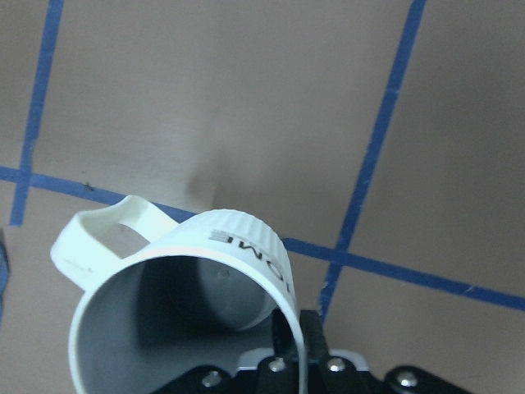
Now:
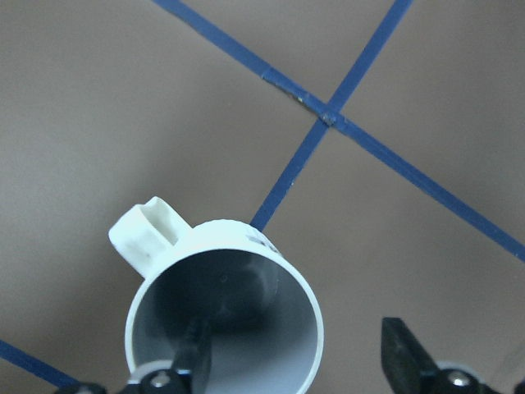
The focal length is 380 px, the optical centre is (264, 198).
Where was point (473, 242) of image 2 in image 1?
out of view
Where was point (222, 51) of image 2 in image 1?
out of view
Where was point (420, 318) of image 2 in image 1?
out of view
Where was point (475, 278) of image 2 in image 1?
out of view
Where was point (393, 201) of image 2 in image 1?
out of view
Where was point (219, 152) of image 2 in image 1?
out of view
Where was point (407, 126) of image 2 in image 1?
out of view
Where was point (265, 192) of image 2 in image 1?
out of view
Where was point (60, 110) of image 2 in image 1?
out of view
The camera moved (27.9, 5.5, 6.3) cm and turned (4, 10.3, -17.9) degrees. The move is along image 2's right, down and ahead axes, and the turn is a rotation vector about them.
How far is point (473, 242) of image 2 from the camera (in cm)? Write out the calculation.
In image 1: out of view, so can't triangulate
Estimated depth ~ 27.3 cm
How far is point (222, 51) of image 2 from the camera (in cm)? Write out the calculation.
In image 1: out of view, so can't triangulate
Estimated depth ~ 24.2 cm
